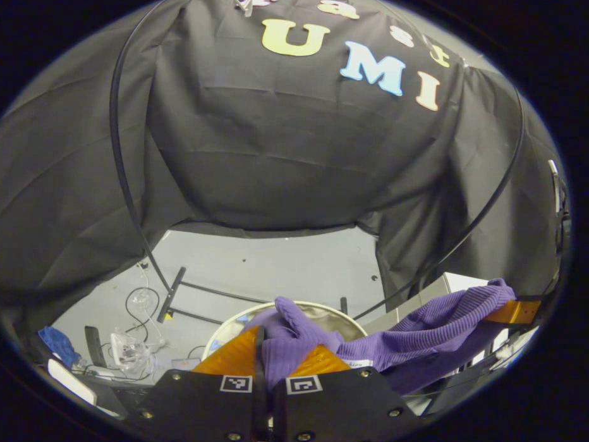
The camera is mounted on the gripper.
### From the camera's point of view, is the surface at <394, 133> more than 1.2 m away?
No.

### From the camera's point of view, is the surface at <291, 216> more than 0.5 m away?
Yes.

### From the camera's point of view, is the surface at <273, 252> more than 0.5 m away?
Yes.

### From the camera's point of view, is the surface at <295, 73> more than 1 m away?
No.

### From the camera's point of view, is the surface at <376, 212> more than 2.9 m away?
No.

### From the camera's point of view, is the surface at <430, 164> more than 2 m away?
No.

